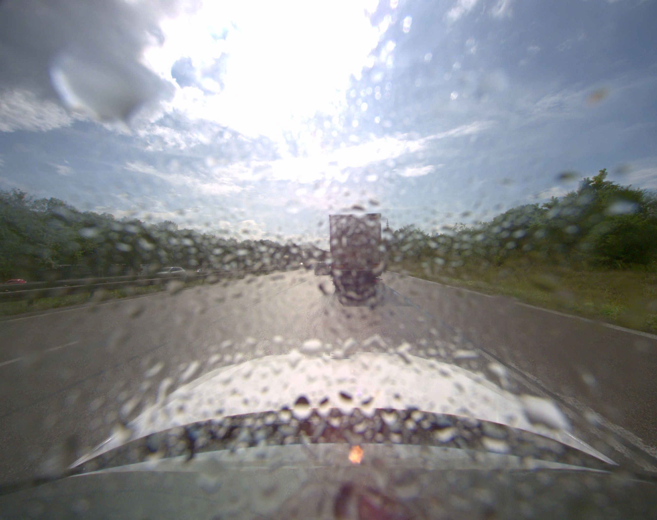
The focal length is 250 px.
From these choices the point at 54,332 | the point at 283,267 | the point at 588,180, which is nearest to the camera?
the point at 54,332

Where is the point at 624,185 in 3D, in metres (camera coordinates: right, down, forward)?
(18.41, -4.55, 15.54)

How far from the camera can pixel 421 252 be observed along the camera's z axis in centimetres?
4829

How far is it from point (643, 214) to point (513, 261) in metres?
7.88

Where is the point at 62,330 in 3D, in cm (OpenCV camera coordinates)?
(-619, 163, 562)

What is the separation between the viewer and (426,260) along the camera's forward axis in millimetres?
44264

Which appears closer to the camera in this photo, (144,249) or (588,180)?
(588,180)

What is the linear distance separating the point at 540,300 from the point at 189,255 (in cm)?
7539

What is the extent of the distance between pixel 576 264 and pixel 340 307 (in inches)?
624

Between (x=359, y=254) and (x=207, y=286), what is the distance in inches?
416

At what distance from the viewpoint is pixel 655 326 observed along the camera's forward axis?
512 cm

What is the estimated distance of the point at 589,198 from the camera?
17.0 metres

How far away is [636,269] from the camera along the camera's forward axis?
11288 mm

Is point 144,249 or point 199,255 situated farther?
point 199,255

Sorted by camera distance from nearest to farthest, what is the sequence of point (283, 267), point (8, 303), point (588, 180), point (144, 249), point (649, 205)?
1. point (8, 303)
2. point (649, 205)
3. point (588, 180)
4. point (283, 267)
5. point (144, 249)

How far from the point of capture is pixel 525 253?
20.2 metres

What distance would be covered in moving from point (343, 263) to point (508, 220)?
18.8 metres

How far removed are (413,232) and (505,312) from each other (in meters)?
55.6

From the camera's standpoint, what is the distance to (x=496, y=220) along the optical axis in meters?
25.0

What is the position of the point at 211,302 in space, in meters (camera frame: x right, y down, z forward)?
(-4.73, 1.69, 9.52)

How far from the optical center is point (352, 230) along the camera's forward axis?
479 inches

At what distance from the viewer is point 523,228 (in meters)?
22.1

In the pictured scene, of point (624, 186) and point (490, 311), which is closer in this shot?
point (490, 311)
